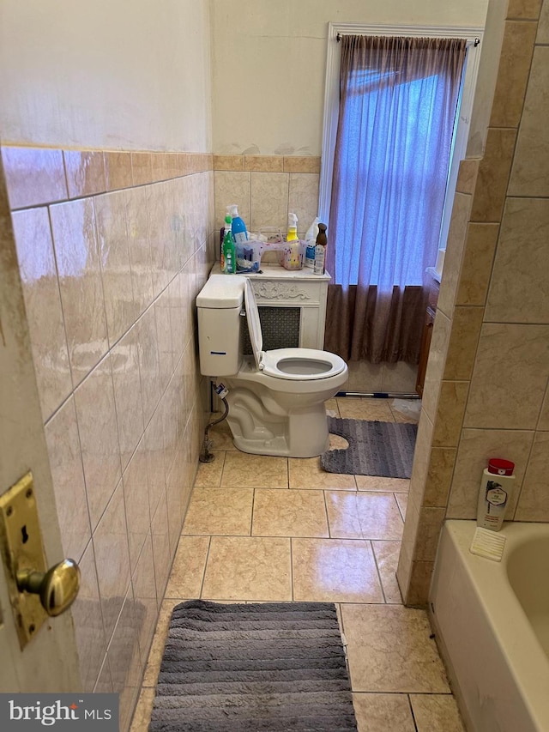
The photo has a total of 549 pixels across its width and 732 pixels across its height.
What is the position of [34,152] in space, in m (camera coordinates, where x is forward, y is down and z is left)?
(0.74, -0.31, 0.35)

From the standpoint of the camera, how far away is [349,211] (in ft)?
9.57

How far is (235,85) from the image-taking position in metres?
2.71

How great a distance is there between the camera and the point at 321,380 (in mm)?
2418

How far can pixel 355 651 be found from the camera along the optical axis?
1590 millimetres

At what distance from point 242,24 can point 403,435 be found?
2.34m

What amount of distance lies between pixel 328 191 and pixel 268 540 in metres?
1.94

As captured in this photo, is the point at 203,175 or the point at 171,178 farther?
the point at 203,175

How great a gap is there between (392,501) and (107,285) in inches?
67.5

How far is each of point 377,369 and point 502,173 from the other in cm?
211

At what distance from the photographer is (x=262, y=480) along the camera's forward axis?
2.44m

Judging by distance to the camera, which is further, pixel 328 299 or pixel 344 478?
pixel 328 299

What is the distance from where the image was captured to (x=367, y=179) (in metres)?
2.86

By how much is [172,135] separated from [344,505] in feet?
5.43

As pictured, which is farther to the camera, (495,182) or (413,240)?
(413,240)

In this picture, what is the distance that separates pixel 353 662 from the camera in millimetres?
1559

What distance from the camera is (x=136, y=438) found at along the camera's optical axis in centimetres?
134

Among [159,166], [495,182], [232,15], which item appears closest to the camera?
[495,182]

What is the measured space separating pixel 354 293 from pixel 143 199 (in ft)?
6.24

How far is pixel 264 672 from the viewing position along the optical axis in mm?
1505

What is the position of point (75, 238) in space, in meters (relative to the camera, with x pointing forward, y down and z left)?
(0.92, -0.23, 0.36)

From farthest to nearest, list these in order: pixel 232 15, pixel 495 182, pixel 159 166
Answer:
pixel 232 15
pixel 159 166
pixel 495 182

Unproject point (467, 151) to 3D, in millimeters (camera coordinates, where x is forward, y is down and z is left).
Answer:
(1369, -579, -520)
